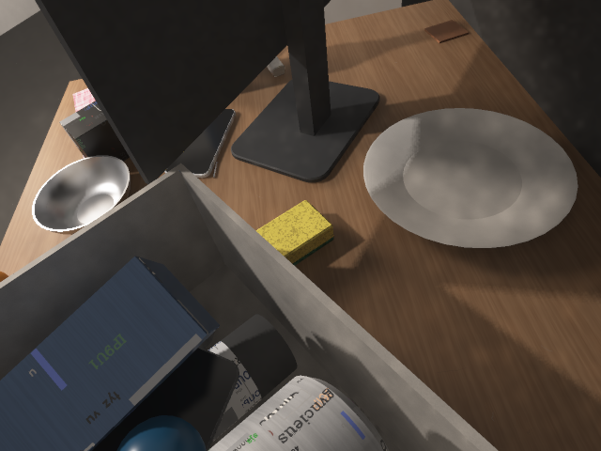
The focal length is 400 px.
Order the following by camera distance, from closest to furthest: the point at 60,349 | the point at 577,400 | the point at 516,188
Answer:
the point at 60,349 < the point at 577,400 < the point at 516,188

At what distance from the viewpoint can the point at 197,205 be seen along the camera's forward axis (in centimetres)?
39.7

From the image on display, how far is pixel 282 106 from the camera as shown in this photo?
66.7 cm

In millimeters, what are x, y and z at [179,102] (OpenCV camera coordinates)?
(-119, -120, 380)

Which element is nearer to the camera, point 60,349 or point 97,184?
point 60,349

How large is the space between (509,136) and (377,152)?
0.173m

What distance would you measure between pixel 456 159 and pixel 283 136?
0.819 feet

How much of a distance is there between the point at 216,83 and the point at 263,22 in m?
0.100

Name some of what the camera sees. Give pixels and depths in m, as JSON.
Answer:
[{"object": "plate", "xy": [470, 178], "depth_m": 0.533}, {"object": "tile", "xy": [446, 31], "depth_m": 0.750}, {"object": "monitor", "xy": [202, 69], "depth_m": 0.392}, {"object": "sponge", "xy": [298, 232], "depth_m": 0.478}]

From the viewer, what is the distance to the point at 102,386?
22.6 centimetres

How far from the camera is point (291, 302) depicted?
0.333 metres

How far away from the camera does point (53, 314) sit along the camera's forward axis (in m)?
0.353

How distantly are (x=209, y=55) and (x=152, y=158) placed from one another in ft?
0.395

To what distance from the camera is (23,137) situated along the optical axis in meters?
2.155

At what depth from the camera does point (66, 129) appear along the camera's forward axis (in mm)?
588

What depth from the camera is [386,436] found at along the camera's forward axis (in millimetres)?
363

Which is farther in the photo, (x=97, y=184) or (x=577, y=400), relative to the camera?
(x=97, y=184)

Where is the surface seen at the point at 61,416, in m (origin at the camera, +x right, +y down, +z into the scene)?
(-0.140, 0.112, 0.221)
